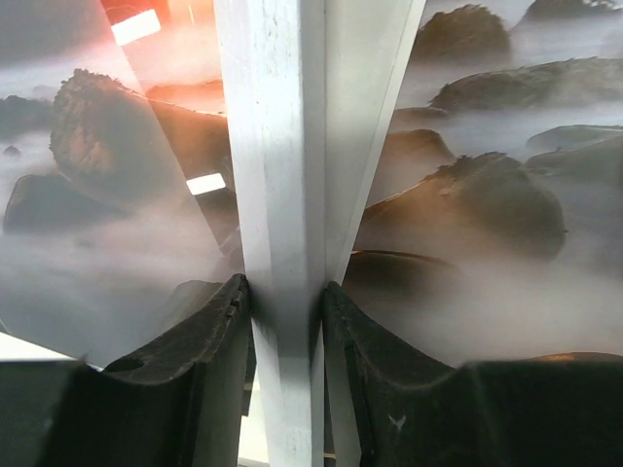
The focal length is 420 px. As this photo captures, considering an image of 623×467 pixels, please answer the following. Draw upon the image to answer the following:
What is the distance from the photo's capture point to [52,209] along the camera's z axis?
0.16 meters

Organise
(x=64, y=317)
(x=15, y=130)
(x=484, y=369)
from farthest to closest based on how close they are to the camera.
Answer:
(x=64, y=317), (x=15, y=130), (x=484, y=369)

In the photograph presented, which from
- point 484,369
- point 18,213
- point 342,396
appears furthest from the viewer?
point 18,213

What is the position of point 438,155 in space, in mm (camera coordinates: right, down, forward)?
(35, -22, 119)

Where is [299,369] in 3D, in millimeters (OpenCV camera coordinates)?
(-4, 46, 144)

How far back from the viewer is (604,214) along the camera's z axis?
118 millimetres

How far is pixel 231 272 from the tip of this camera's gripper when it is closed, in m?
0.02

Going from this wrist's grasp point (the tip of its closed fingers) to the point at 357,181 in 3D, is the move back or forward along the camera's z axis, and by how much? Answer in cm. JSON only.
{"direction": "back", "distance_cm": 2.2}

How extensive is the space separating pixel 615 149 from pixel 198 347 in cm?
11.2

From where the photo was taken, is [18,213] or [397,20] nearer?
[397,20]

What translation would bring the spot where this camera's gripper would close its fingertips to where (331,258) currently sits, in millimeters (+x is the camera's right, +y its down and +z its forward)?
(16, -11, -4)

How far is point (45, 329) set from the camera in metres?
0.20

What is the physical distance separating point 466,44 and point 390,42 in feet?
0.06

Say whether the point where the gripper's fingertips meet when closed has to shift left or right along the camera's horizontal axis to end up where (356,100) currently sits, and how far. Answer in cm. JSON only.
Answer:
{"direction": "right", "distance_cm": 2.1}

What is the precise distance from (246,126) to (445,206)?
6.2 centimetres

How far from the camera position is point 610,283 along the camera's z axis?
128 mm

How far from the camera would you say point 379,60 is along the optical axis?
10.7 cm

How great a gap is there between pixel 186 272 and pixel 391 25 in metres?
0.11

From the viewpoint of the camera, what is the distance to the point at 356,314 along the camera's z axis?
109mm

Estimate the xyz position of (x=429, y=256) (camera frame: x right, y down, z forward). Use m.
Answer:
(0.038, 0.007, 0.136)

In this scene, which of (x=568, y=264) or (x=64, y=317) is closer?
(x=568, y=264)

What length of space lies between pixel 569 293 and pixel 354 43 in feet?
0.33

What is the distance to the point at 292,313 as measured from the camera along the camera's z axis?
0.423 feet

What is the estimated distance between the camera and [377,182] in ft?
0.41

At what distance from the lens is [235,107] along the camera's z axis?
4.20 inches

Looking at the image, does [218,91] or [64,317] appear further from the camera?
[64,317]

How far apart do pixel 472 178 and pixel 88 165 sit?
0.13 metres
